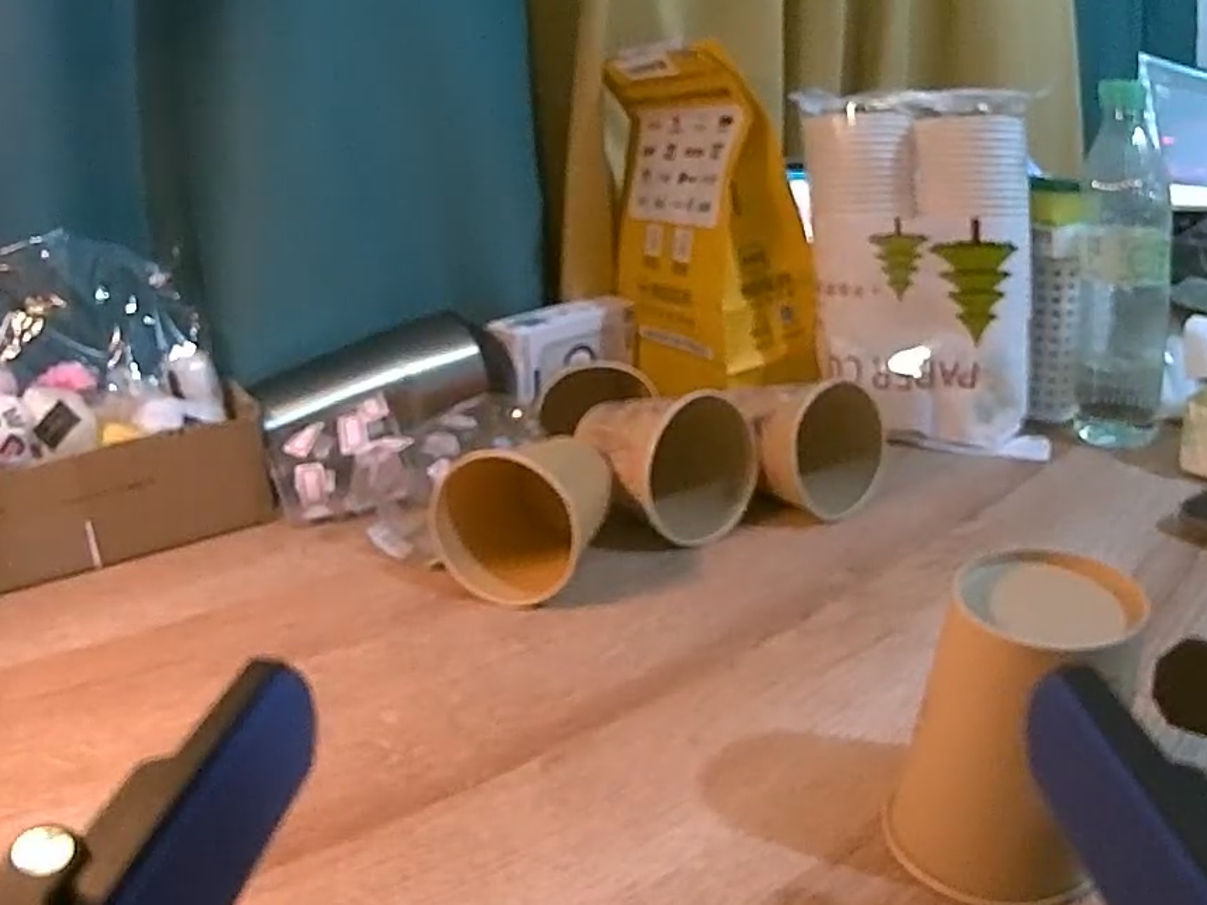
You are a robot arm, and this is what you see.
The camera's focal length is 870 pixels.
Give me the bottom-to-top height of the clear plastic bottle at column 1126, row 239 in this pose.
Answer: approx. 21.7cm
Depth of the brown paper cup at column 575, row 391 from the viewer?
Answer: approx. 50.0cm
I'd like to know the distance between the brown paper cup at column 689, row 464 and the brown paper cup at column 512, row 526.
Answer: approx. 10.8cm
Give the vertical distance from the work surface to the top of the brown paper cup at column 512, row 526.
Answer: approx. 5.9cm
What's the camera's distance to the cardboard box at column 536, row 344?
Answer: approx. 58.7cm
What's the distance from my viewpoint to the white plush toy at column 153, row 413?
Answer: approx. 42.7cm
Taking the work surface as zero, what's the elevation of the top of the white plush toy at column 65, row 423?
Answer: approx. 9.7cm
